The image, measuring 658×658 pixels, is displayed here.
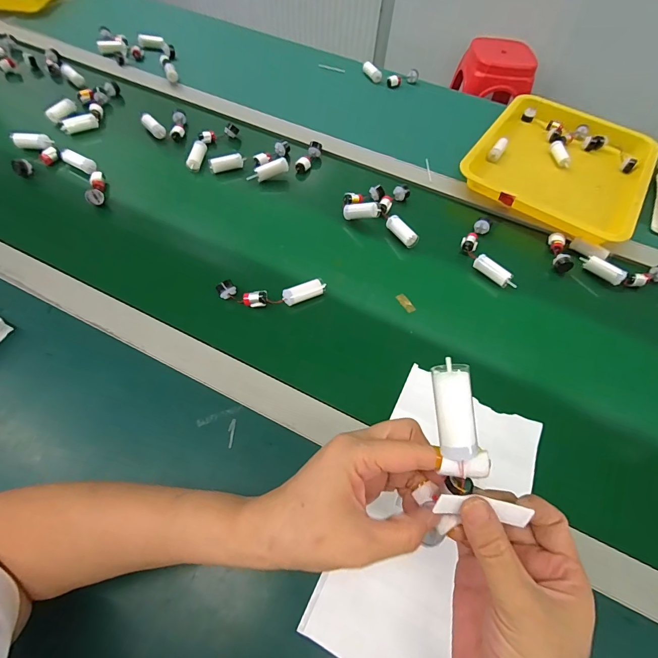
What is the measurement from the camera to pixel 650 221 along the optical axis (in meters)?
0.575

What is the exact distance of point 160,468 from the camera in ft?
1.141

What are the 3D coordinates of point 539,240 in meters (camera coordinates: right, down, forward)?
(0.323, -0.136, 0.559)

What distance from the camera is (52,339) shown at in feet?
1.345

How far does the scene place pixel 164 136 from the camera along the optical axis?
0.617 m

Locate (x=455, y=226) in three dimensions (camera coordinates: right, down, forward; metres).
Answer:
(0.190, -0.153, 0.546)

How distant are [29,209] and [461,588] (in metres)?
0.731

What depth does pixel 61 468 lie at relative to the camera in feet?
1.127

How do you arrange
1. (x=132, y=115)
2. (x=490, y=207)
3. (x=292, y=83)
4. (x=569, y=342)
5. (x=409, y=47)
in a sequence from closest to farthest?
(x=569, y=342), (x=490, y=207), (x=132, y=115), (x=292, y=83), (x=409, y=47)

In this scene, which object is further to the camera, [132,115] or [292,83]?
[292,83]

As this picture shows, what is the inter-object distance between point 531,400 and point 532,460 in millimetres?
202

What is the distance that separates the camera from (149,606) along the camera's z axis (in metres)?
0.284

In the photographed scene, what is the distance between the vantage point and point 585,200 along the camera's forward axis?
58.7 centimetres

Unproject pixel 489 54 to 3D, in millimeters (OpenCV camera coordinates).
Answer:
(657, -1127, 1496)

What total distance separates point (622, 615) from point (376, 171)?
0.619m

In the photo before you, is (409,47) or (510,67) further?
(409,47)

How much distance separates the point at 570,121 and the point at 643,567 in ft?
2.402

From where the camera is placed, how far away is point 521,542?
23.7 cm

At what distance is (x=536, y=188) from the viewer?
0.601m

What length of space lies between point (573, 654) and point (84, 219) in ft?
2.260

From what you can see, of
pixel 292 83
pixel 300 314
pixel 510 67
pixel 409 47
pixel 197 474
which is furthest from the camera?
pixel 409 47

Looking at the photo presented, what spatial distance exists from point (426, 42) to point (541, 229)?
1896mm
